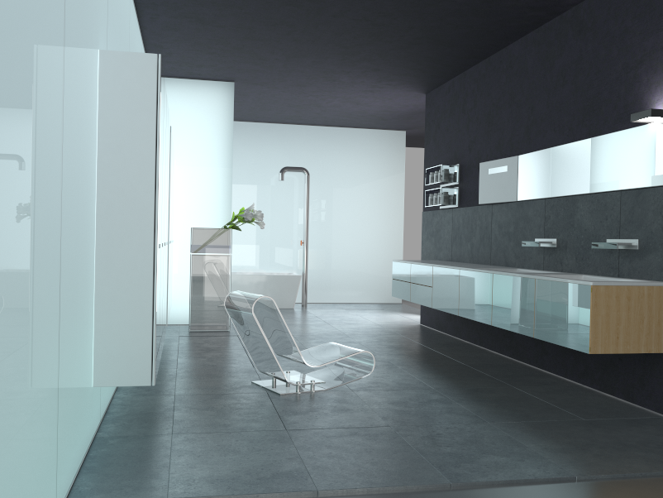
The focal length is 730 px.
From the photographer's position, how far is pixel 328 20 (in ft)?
26.6

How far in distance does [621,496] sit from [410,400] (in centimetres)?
244

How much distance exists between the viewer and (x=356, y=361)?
7.11 metres

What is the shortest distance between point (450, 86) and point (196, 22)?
415cm

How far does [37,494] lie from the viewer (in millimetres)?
3088

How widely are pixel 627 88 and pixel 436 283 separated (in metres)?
3.49

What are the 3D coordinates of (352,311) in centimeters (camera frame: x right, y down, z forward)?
(41, 120, 1406)

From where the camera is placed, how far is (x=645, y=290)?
5.69m

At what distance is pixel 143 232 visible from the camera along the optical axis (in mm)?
4916

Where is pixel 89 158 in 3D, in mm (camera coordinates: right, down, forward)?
(-1472, -551, 4511)

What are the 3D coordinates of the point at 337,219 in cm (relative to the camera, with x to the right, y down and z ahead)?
(13, -63, 1569)

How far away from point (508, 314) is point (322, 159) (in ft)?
30.0

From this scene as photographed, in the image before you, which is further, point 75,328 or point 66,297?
point 75,328

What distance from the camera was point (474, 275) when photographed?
7.91 meters

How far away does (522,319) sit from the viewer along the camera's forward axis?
6.74 metres

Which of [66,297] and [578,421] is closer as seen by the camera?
[66,297]

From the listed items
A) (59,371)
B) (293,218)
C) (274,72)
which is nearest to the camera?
(59,371)

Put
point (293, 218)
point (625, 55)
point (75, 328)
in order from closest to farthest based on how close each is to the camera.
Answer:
point (75, 328) → point (625, 55) → point (293, 218)

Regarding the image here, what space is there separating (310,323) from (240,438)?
6.85 metres

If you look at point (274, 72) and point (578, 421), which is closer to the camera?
point (578, 421)

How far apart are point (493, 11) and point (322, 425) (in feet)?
15.5

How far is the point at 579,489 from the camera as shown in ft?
13.5

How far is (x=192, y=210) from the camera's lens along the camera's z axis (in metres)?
11.3
